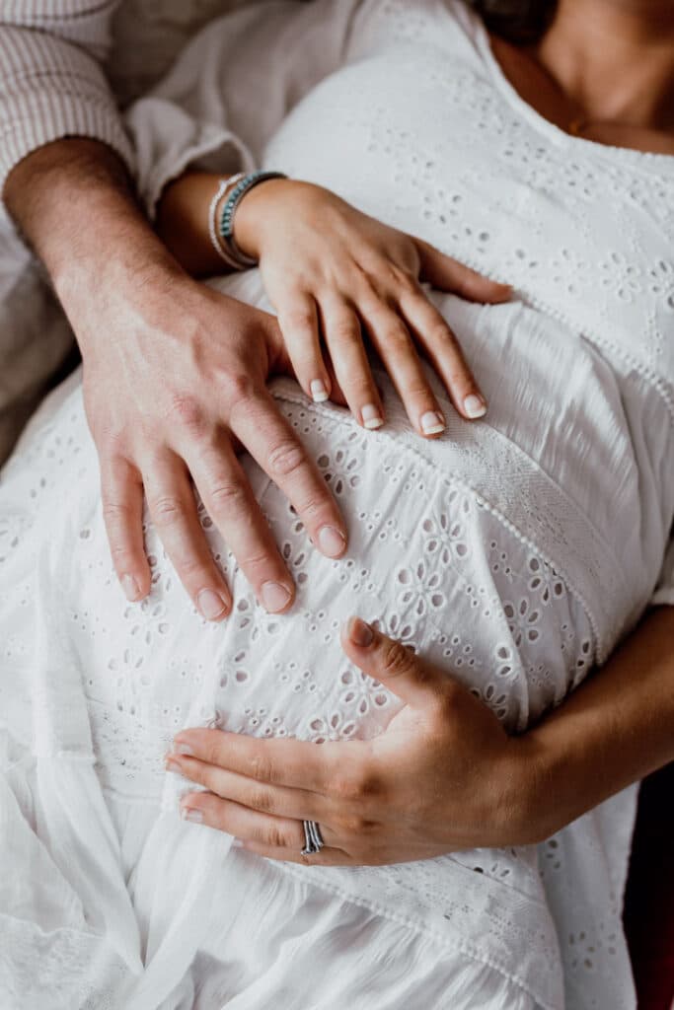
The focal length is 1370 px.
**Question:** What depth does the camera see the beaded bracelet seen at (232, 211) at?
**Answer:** About 773 mm

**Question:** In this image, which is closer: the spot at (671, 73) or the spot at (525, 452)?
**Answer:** The spot at (525, 452)

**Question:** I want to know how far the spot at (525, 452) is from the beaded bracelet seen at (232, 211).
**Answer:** About 227 mm

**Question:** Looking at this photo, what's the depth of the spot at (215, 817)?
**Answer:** About 652 mm

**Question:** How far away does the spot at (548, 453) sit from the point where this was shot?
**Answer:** About 686 mm

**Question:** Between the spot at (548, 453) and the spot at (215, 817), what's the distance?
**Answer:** About 242 mm

